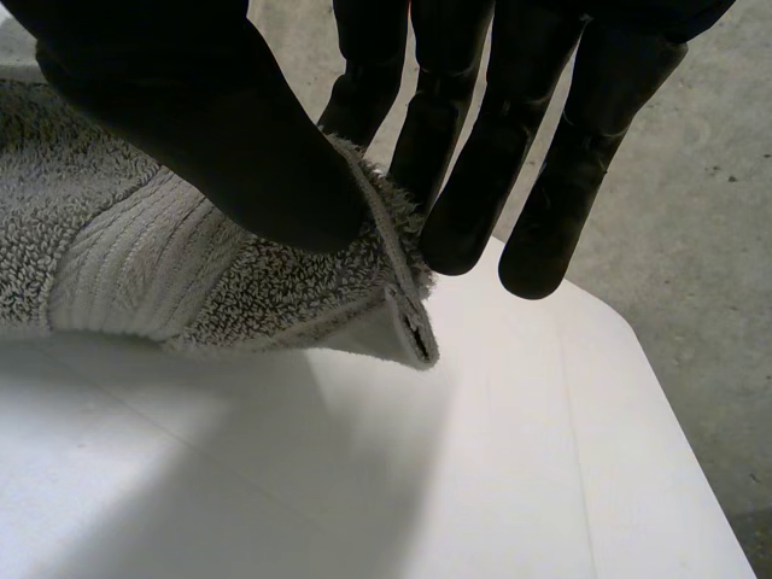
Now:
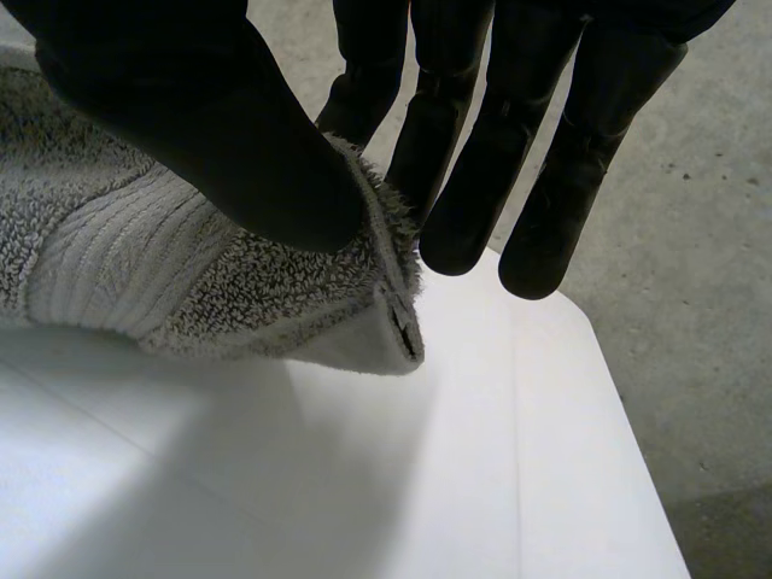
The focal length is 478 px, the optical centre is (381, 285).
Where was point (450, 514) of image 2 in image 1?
[522, 532]
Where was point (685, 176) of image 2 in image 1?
[731, 179]
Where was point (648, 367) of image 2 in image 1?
[694, 375]
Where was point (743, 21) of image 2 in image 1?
out of view
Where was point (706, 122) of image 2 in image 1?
[752, 123]
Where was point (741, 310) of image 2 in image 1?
out of view
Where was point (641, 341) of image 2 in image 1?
[686, 349]
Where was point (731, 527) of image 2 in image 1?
out of view
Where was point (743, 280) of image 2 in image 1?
out of view
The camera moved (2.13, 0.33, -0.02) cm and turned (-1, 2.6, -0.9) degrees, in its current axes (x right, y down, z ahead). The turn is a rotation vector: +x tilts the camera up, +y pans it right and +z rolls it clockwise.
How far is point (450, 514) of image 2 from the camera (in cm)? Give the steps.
Same point in image 1: (522, 532)
Lens distortion: small
With the camera's turn undone = (522, 532) rotated by (1, -2.6, 0.9) degrees = (494, 521)
Parallax in x = 494 - 450 = 44 px
Pixels from centre = 494 - 381 = 113 px
Depth = (focal length × move right - pixels from centre × move ahead) / parallax = (478 × 2.13 - 113 × (-0.02)) / 44 = (1018.14 - (-2.26)) / 44 = 1020.4 / 44 = 23.2 cm
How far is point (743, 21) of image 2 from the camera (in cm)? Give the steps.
Same point in image 1: out of view, so can't triangulate
Estimated depth ≈ 51.7 cm
